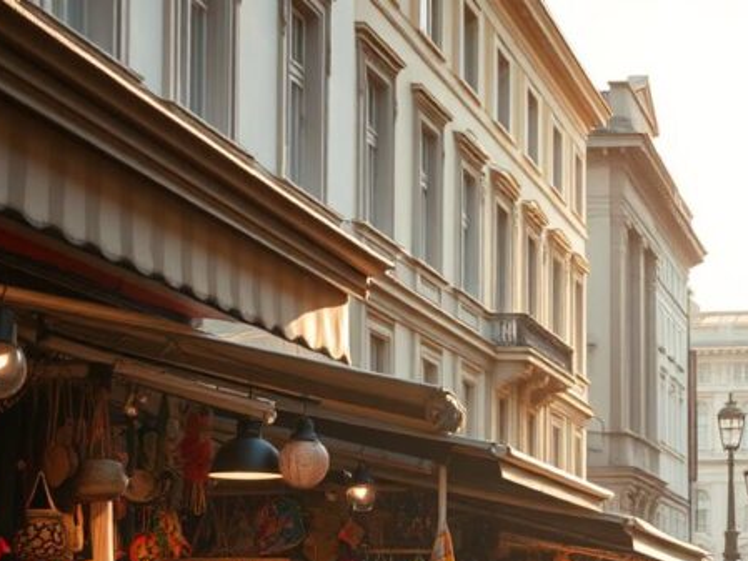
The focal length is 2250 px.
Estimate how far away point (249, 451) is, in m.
10.844
